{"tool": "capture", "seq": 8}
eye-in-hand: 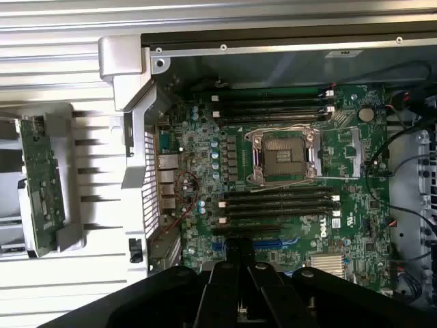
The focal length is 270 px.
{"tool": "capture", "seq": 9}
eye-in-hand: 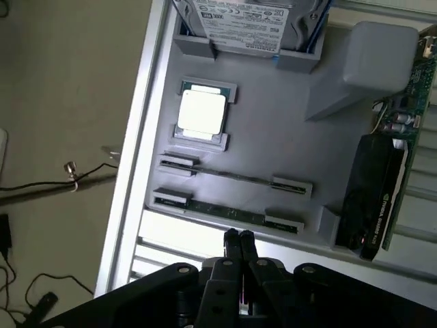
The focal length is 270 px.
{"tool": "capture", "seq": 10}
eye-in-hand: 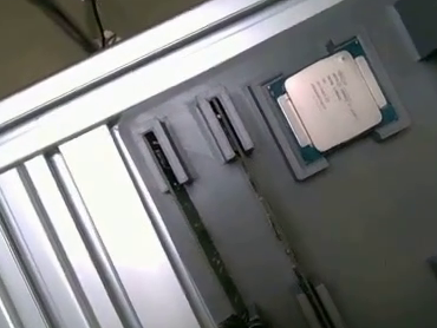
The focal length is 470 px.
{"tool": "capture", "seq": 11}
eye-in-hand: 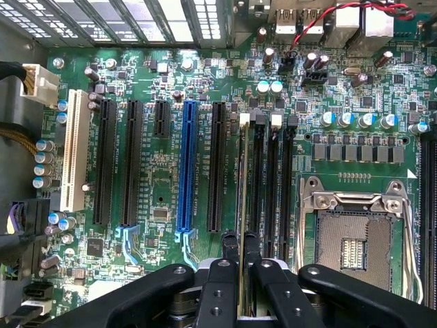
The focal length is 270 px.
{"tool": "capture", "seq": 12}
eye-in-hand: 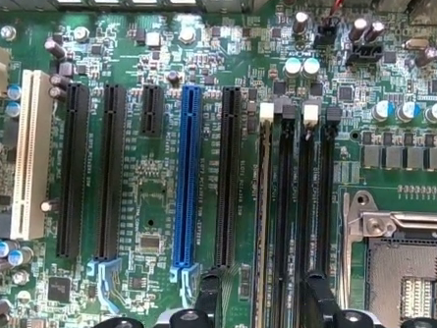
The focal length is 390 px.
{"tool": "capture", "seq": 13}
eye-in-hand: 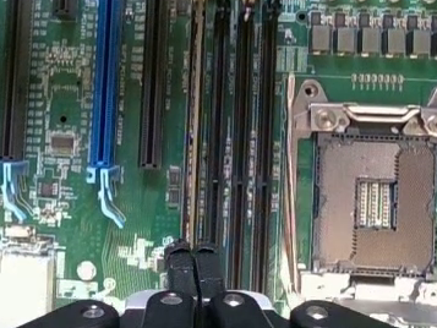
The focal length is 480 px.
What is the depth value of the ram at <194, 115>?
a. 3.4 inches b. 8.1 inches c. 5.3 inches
b
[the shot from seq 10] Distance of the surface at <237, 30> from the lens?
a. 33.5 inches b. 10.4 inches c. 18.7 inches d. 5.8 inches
b
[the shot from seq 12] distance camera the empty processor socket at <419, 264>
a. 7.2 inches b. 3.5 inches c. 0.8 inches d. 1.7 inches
a
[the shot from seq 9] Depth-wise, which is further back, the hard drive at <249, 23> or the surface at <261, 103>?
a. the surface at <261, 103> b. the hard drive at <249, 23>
a
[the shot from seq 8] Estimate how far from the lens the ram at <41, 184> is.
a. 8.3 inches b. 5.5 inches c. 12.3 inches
c
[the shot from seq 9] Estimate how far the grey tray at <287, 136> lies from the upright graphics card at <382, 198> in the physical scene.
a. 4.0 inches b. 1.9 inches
a
